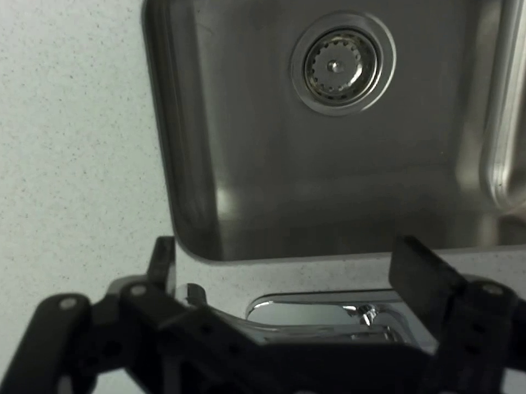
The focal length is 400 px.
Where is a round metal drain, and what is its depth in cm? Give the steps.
Position in the image: (342, 59)
Edges: (306, 81), (376, 52)
Span in the image = √((376 − 306)² + (81 − 52)²) = 76 px
Actual span ≈ 8.4 cm
Depth = focal length × actual span / span in the image = 400 × 8.4 / 76 = 44.2 cm
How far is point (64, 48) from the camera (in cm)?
32.6
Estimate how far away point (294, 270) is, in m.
0.39
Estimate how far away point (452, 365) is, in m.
0.08
